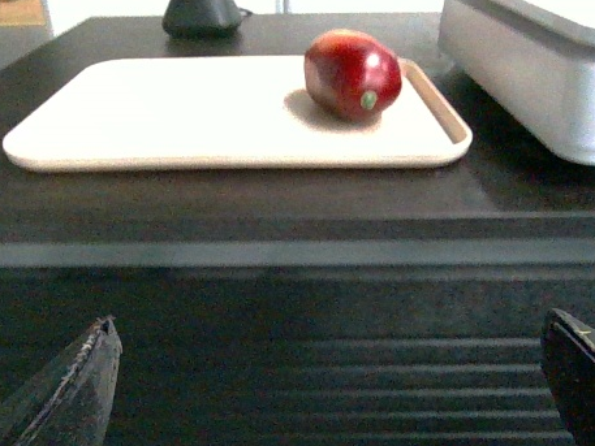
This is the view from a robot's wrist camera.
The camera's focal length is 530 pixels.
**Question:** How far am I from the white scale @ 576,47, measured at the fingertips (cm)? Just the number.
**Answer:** 27

